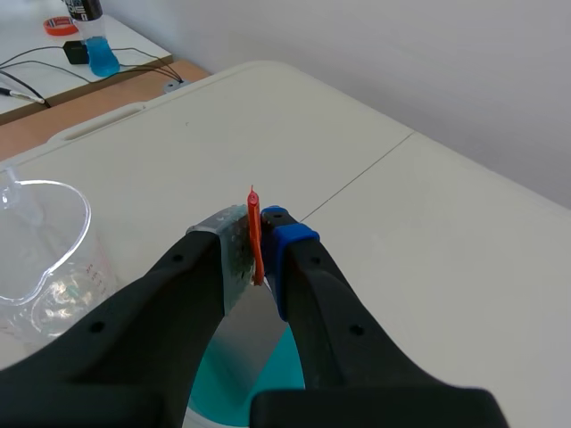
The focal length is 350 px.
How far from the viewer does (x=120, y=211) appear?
33.4 cm

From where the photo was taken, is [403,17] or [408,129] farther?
[403,17]

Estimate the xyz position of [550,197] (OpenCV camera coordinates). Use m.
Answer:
(0.379, -0.021, 0.504)

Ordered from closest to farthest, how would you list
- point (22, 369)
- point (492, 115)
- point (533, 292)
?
point (22, 369) → point (533, 292) → point (492, 115)

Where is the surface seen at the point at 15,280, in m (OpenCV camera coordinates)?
(-0.221, 0.055, 0.276)

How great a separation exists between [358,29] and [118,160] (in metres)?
0.43

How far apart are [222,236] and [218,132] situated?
0.34m

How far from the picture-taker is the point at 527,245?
334mm

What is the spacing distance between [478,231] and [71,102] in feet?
2.87

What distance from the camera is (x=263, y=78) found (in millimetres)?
502

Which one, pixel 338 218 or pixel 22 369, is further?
pixel 338 218

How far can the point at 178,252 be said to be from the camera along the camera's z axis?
0.299 feet

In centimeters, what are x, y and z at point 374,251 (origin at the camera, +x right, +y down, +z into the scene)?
(7.7, 3.7, 32.1)

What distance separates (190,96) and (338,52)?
30.2 centimetres

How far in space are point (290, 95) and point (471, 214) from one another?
10.83 inches

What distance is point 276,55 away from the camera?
2.389 ft

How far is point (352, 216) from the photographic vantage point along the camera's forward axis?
1.139ft

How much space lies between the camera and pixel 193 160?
387mm

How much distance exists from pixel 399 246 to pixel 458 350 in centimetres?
10.0

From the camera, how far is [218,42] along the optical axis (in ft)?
2.73

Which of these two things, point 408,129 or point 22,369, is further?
point 408,129

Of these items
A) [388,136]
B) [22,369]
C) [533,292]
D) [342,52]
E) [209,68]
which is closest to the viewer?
[22,369]

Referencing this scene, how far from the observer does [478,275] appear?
1.016ft
